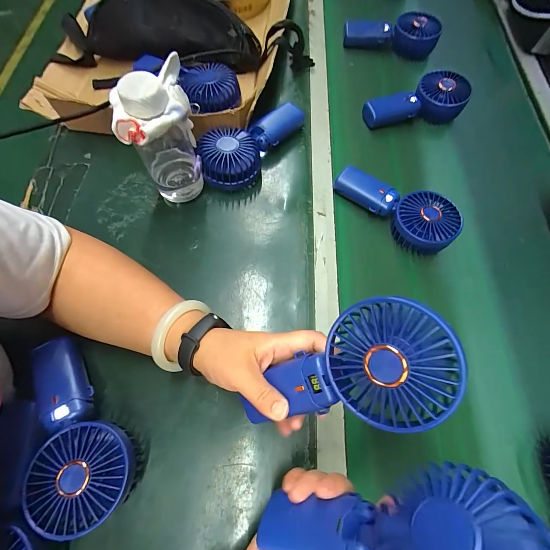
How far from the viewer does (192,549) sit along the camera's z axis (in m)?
0.258

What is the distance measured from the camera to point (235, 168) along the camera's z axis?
15.72 inches

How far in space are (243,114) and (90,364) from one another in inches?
15.14

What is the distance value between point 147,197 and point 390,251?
0.373 meters

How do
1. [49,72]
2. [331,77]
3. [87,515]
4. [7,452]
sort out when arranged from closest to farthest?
1. [87,515]
2. [7,452]
3. [49,72]
4. [331,77]

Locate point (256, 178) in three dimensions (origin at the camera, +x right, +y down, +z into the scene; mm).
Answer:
(-26, -139, 428)

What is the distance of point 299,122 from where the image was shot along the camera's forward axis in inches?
18.44

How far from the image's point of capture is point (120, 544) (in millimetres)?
260

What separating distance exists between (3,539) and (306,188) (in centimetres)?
47.3

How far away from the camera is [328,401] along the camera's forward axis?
215 millimetres

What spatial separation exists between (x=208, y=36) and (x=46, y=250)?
0.420 meters

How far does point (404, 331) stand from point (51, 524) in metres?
0.332

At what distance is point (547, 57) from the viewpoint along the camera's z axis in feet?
1.904

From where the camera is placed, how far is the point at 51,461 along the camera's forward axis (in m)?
0.256

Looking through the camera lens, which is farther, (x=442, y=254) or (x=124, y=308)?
(x=442, y=254)

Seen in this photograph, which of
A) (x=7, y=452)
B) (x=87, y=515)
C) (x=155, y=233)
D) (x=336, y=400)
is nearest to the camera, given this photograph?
(x=336, y=400)

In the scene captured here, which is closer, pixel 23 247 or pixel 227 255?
pixel 23 247

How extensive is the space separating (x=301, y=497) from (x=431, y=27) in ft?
2.477

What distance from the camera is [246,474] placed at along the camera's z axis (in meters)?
0.283

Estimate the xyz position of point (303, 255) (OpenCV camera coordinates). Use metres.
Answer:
(0.040, -0.025, 0.383)

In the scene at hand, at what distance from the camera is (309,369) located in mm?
222

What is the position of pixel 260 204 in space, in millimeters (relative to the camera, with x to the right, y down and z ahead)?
(-19, -100, 419)

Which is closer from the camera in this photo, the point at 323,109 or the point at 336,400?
the point at 336,400
